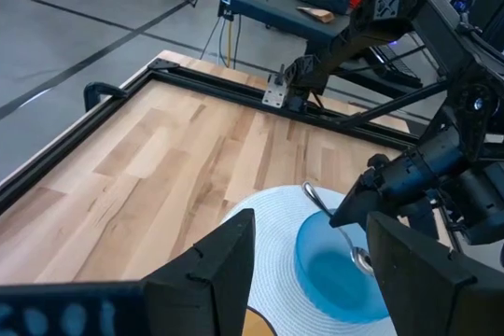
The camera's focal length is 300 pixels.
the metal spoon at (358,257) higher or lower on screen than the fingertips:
lower
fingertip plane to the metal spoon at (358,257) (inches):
10.9
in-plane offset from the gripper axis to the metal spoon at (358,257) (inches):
right by 3.7 and down by 8.4
